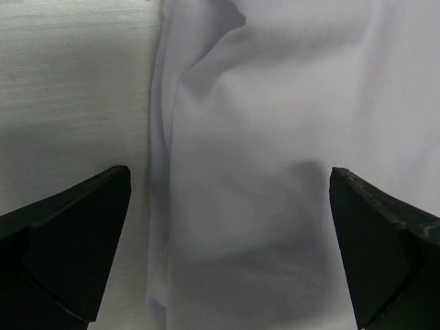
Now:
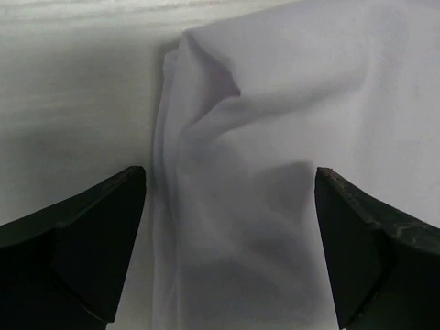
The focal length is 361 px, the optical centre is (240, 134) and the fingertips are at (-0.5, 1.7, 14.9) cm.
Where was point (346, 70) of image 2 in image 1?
[351, 18]
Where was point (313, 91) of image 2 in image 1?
[315, 37]
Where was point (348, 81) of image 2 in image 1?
[352, 30]
